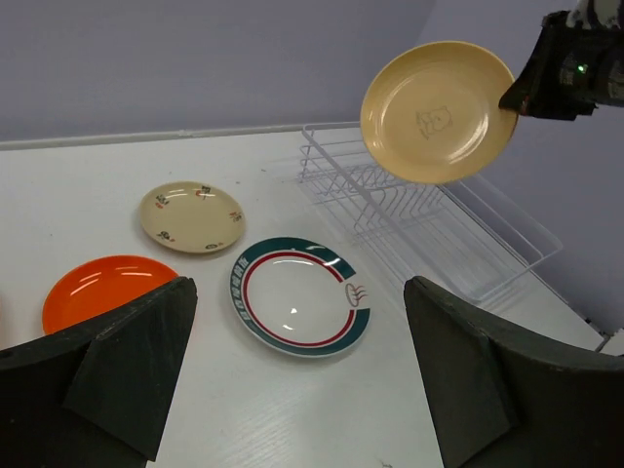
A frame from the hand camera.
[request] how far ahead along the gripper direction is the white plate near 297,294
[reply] 0.196 m
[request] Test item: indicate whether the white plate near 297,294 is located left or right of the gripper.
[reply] left
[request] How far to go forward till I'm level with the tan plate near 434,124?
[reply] 0.353 m
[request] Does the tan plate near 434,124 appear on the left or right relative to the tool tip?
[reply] right
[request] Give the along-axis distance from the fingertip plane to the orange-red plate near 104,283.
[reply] 0.162 m
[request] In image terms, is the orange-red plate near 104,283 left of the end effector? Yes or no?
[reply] yes
